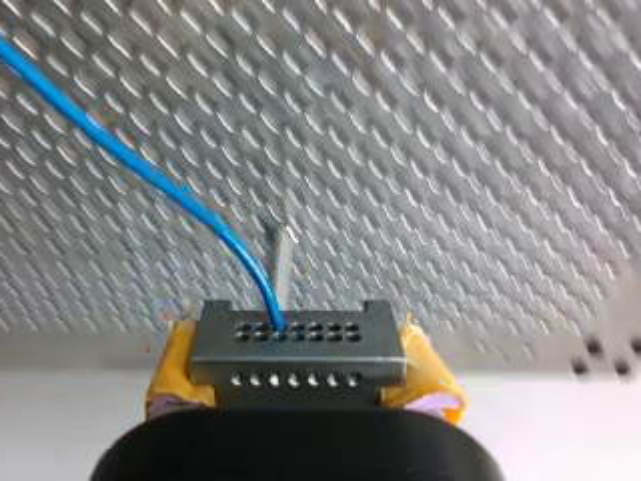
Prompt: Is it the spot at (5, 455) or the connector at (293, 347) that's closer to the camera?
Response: The connector at (293, 347), it seems.

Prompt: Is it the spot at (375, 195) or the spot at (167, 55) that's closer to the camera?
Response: The spot at (167, 55), it seems.

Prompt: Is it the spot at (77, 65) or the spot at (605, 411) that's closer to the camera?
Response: The spot at (77, 65), it seems.

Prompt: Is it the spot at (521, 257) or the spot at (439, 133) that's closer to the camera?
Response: The spot at (439, 133), it seems.

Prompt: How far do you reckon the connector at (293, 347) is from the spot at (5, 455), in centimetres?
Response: Straight line: 54 cm.

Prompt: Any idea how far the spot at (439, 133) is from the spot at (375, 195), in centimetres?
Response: That's roughly 5 cm.

